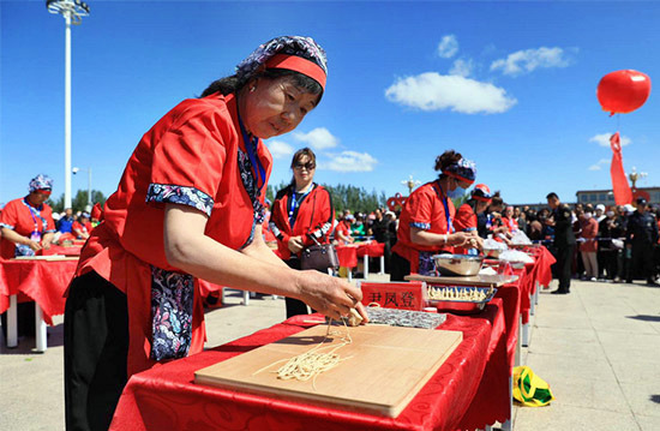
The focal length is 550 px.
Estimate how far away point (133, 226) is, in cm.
137.6
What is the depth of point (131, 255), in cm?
142.3
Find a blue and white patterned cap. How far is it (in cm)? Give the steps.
Position in the image: (283, 48)
Edge pixels: (237, 66), (321, 47)
Apparent size = sqrt((321 - 237)^2 + (66 - 47)^2) = 86 px
Actual size: about 22.6 cm
Depth = focal length * actual size / apparent size = 550 * 22.6 / 86 = 144.5 cm
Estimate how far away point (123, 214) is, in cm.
140.1
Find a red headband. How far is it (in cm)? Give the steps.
Position in the image: (298, 66)
Edge pixels: (270, 58), (325, 76)
Apparent size = sqrt((325 - 270)^2 + (76 - 58)^2) = 58 px
Actual size: about 15.1 cm
Depth = focal length * actual size / apparent size = 550 * 15.1 / 58 = 143.2 cm
